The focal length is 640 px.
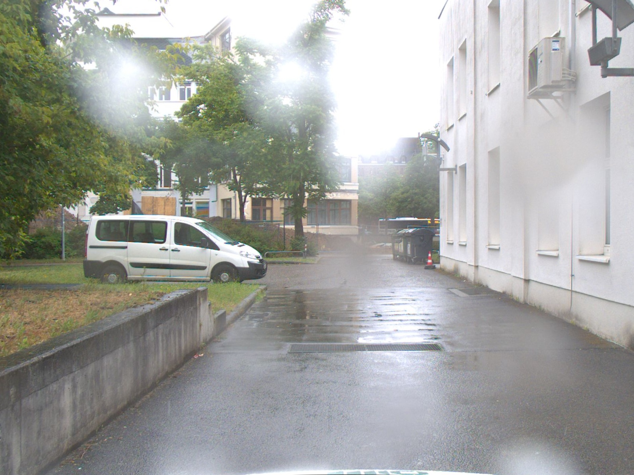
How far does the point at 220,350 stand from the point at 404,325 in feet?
11.3

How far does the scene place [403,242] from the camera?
1117 inches

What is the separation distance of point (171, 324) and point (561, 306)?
6981 millimetres

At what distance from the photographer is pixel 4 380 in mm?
3458

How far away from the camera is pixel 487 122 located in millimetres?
15968

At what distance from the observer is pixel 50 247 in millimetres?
31034

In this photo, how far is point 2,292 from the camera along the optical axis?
8.20m

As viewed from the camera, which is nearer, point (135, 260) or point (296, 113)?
point (135, 260)

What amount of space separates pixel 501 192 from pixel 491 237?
108 centimetres

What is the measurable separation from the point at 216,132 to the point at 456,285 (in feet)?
92.7

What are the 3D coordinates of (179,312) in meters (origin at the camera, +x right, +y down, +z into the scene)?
(-1.54, 0.80, 7.27)

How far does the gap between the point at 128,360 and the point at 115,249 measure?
1241 cm

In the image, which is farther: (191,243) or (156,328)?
(191,243)

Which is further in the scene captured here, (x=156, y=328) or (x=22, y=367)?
(x=156, y=328)

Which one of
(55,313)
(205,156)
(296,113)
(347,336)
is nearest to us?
(55,313)

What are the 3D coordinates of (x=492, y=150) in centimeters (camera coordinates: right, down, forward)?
(430, -203, 1549)

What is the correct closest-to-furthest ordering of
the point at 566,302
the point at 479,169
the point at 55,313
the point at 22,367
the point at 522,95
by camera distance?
1. the point at 22,367
2. the point at 55,313
3. the point at 566,302
4. the point at 522,95
5. the point at 479,169

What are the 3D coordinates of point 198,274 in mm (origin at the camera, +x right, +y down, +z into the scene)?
(-3141, 954, 17200)

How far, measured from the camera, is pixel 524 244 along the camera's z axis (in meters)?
12.6

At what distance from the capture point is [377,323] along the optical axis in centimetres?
1093

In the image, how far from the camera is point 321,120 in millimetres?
31686

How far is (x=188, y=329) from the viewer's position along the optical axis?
25.4 feet

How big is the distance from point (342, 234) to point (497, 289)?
167 ft
